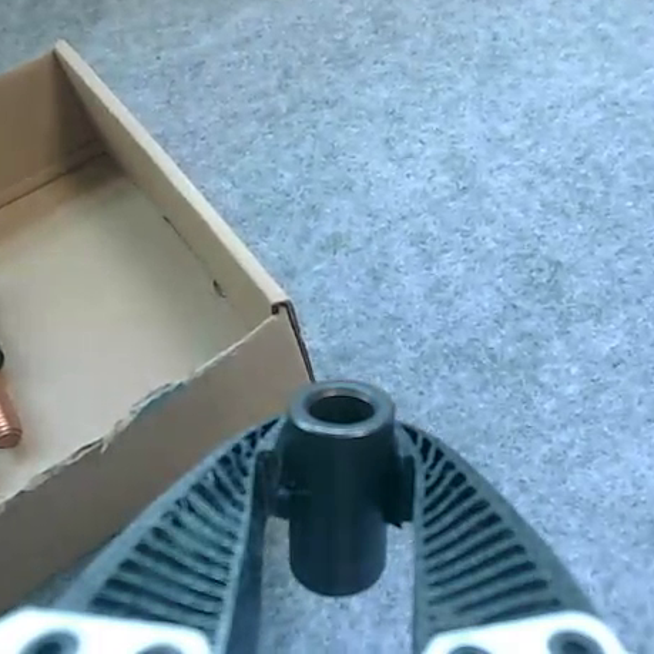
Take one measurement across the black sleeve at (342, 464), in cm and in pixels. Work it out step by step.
Real size: about 4.1 cm
Opposite edges: (342, 381), (342, 596)
Apparent size = 596 - 381 = 215 px
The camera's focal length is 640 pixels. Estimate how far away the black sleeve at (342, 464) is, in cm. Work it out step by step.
Depth = focal length * real size / apparent size = 640 * 4.1 / 215 = 12.2 cm
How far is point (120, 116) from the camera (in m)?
0.207
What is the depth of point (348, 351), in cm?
21.1
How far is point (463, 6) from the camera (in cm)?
31.2
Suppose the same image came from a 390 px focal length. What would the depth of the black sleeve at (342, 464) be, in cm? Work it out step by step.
Depth = focal length * real size / apparent size = 390 * 4.1 / 215 = 7.4 cm
